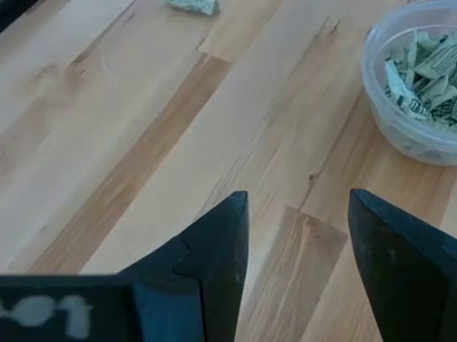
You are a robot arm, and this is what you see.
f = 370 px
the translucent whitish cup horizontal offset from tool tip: Right: 9.6 centimetres
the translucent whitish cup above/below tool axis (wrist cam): Up: 5.1 centimetres
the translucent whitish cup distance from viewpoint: 23.1 centimetres
